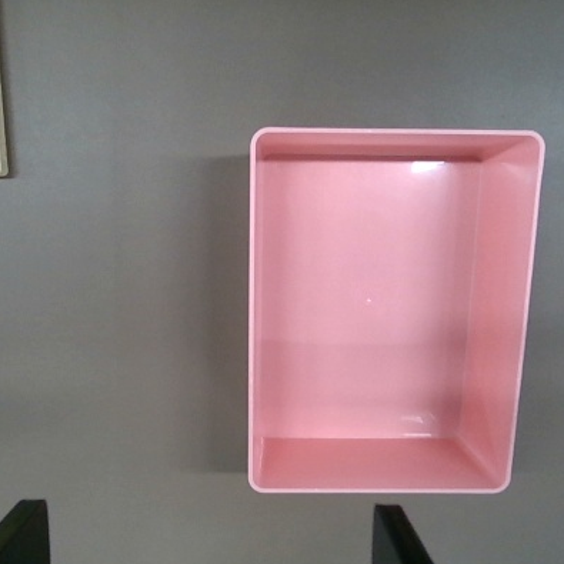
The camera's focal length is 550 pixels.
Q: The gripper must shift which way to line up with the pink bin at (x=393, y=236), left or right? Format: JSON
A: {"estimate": "right"}
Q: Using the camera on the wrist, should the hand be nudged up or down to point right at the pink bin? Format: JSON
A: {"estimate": "up"}
